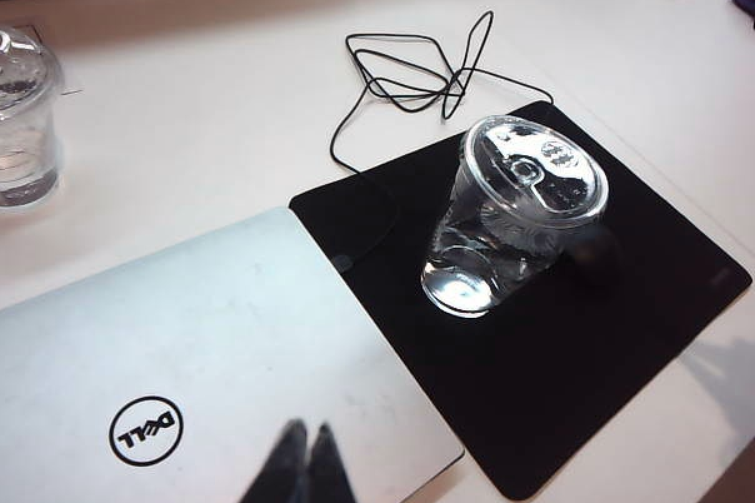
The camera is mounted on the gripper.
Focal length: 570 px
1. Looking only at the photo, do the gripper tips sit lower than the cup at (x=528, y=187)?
Yes.
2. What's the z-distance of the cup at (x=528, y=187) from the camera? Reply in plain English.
I'd say 34.3 centimetres.
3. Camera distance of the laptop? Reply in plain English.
Estimated at 34.7 centimetres.
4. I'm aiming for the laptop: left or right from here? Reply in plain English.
Left!
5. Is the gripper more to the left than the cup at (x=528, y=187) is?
Yes
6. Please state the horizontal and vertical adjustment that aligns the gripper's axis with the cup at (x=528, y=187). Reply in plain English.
Go 10.5 centimetres right and 7.1 centimetres down.
